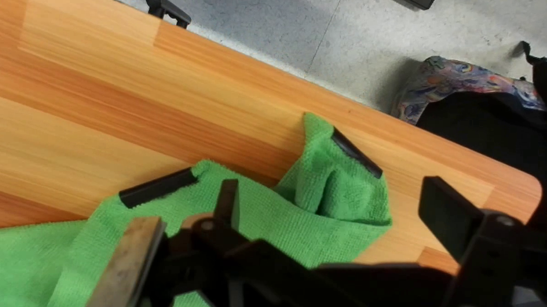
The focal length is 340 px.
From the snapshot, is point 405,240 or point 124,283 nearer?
point 124,283

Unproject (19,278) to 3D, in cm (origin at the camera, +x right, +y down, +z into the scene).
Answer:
(-17.0, 8.4, 22.6)

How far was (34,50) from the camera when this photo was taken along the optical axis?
0.646 feet

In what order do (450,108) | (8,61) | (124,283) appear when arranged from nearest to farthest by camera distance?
(124,283)
(8,61)
(450,108)

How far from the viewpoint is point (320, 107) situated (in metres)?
0.220

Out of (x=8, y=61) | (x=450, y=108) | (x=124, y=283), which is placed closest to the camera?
(x=124, y=283)

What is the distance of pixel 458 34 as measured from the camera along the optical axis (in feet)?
2.546

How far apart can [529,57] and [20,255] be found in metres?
0.999

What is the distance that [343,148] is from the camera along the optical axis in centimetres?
21.9

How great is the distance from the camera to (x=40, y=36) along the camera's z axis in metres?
0.195

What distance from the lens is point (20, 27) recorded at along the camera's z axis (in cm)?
19.3

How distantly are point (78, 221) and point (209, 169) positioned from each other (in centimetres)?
9.5

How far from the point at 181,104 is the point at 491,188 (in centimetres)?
22.7

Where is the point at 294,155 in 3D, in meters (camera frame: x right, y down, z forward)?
(0.015, 0.001, 0.229)

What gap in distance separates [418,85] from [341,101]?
540 mm

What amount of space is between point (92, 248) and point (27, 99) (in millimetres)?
101

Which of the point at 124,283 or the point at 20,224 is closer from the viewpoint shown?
the point at 124,283

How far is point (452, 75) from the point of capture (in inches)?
27.14

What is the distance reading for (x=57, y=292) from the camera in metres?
0.220

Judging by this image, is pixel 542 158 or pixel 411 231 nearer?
pixel 411 231

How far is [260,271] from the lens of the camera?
0.270ft

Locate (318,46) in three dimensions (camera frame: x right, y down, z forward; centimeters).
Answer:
(10.1, -23.9, 74.9)

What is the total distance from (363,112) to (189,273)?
0.161 m
